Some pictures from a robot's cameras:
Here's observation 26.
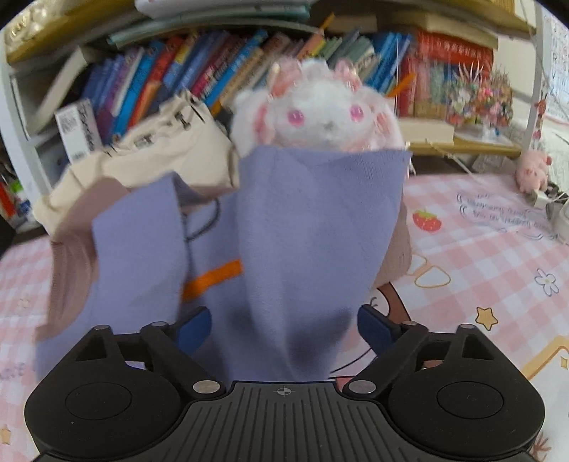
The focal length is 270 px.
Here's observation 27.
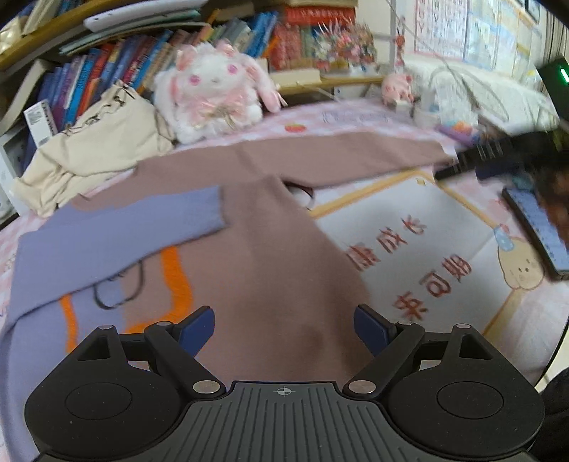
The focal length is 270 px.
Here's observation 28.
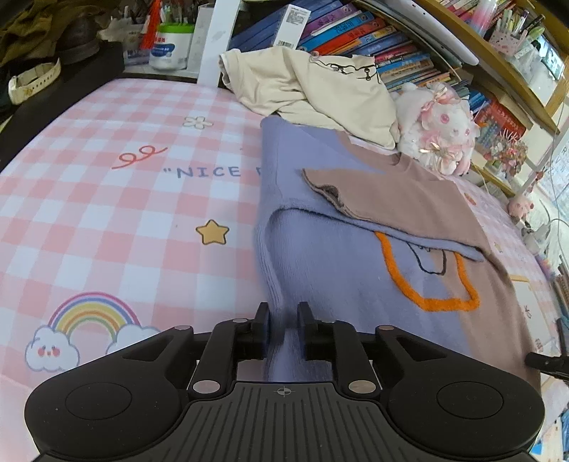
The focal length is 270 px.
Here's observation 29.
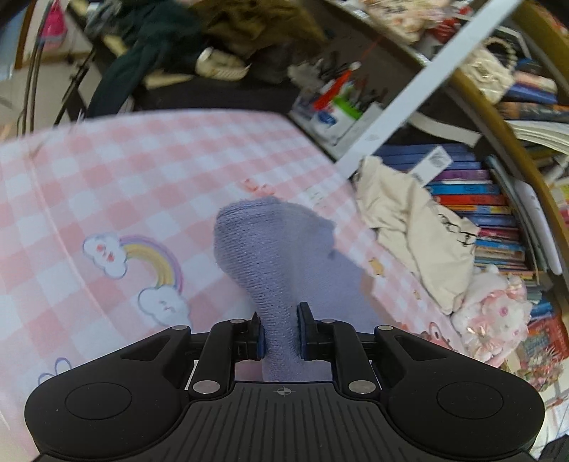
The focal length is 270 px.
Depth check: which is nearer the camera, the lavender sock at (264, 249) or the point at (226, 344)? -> the point at (226, 344)
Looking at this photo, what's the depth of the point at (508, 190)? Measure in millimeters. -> 392 millimetres
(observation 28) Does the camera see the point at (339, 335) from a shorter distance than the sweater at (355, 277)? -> yes
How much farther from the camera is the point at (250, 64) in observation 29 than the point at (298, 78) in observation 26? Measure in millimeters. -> 187 millimetres
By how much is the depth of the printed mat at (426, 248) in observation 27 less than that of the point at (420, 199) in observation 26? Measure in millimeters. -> 88 millimetres
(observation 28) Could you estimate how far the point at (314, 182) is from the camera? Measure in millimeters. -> 250 millimetres
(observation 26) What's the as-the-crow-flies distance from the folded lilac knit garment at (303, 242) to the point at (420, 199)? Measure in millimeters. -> 225 millimetres
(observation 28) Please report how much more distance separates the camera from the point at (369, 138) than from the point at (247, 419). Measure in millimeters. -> 379 millimetres
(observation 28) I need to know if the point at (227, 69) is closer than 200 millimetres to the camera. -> no
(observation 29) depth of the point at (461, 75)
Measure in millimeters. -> 331 millimetres
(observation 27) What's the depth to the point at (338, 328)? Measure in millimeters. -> 173 millimetres
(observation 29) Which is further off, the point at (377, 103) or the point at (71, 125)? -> the point at (377, 103)
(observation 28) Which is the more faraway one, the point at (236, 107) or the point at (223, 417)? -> the point at (236, 107)
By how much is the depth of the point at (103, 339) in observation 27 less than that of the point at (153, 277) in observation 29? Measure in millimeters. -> 105 millimetres
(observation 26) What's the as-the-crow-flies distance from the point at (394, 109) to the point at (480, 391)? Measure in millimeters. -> 422 millimetres
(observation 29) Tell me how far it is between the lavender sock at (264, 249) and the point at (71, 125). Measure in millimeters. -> 267 millimetres
